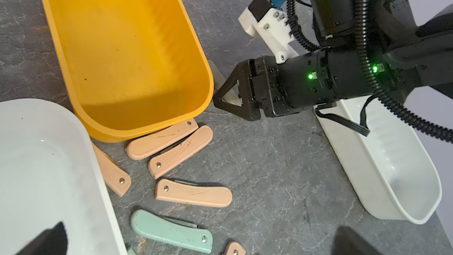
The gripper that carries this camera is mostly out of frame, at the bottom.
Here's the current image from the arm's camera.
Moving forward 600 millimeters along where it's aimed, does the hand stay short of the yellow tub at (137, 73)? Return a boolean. false
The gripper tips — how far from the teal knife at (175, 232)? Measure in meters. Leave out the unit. 0.226
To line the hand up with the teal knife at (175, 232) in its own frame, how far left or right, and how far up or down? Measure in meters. left 0.017; down 0.178
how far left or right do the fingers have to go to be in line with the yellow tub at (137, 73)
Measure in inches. left 2.8
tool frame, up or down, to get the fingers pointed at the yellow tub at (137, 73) down
